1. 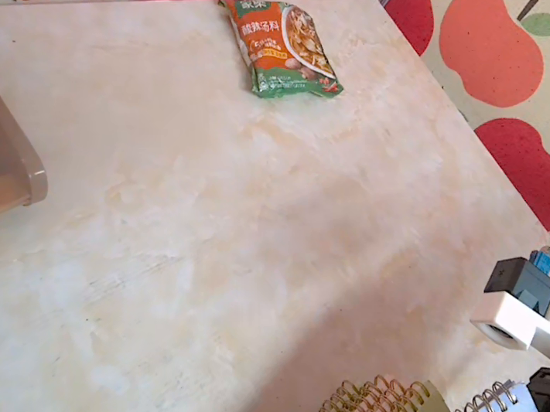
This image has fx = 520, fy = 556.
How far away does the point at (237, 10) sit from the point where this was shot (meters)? 0.56 meters
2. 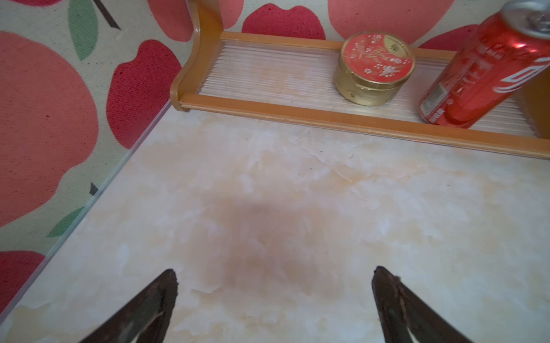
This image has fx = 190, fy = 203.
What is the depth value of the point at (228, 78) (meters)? 0.31 meters
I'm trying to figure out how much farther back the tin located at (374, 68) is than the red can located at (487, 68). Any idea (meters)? 0.07 meters
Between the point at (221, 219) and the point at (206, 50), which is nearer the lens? the point at (221, 219)
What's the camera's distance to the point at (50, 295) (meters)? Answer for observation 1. 0.35 meters
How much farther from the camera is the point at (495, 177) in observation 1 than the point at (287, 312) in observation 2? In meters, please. 0.54 meters
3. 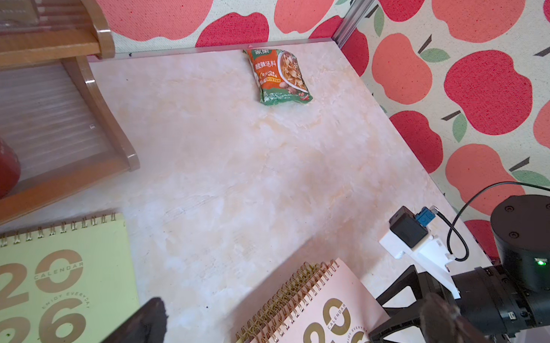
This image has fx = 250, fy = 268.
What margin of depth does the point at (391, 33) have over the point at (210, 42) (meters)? 0.14 meters
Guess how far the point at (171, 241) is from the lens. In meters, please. 0.32 meters
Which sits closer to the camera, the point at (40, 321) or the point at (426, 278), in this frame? the point at (40, 321)
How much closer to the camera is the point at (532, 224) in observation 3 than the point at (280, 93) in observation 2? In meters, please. 0.09 meters
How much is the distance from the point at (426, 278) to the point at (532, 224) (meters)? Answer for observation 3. 0.12 meters
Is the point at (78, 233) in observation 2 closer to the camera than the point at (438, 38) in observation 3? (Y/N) Y
